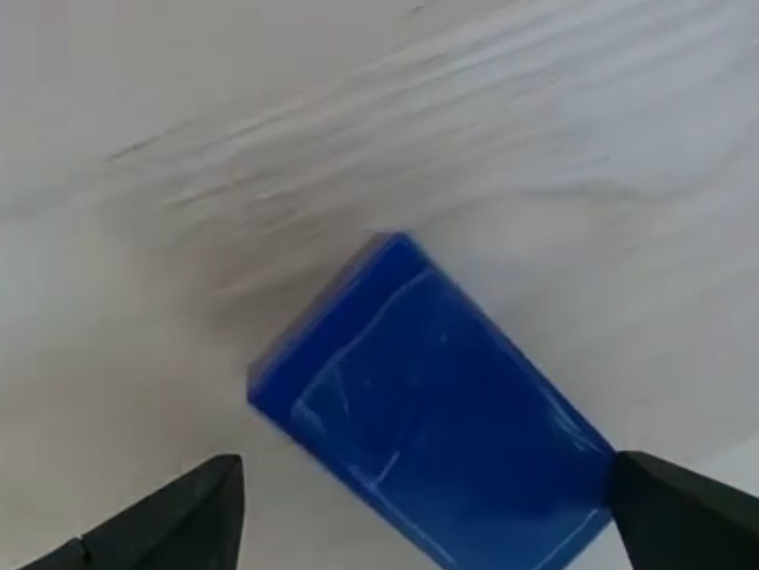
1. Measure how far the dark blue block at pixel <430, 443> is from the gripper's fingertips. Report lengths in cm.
1.3
